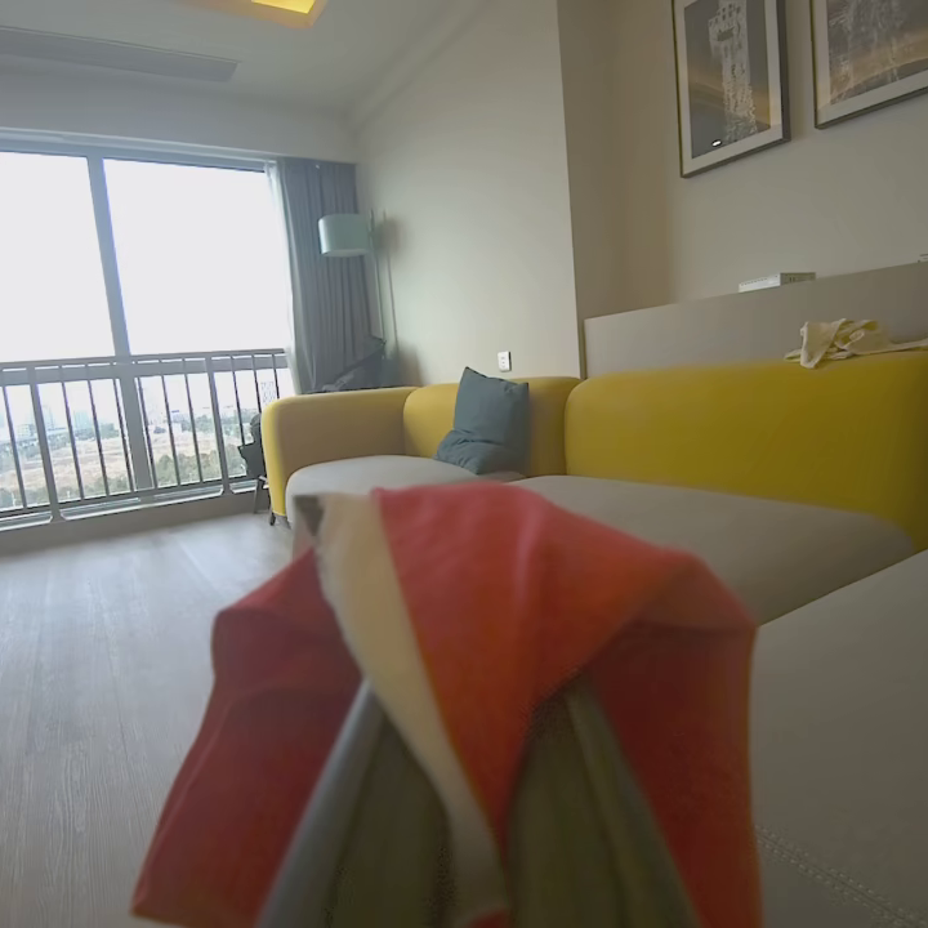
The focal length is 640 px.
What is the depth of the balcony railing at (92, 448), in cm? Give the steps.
Actual size ≈ 73.8 cm
Edge pixels: (87, 359), (96, 507)
Apparent size = sqrt((96 - 87)^2 + (507 - 359)^2) = 148 px
Distance = focal length * actual size / apparent size = 640 * 73.8 / 148 = 319.1 cm
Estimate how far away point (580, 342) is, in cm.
236.5
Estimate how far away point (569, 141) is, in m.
2.311
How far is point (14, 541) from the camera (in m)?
2.884
